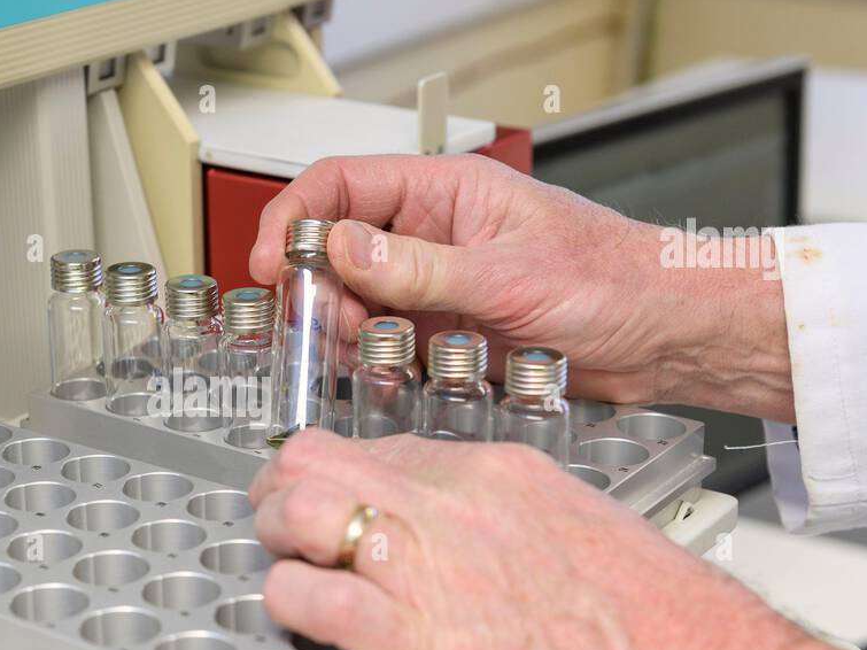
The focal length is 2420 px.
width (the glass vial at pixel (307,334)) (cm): 2.0
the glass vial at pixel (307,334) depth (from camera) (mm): 824
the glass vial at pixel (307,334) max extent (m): 0.072
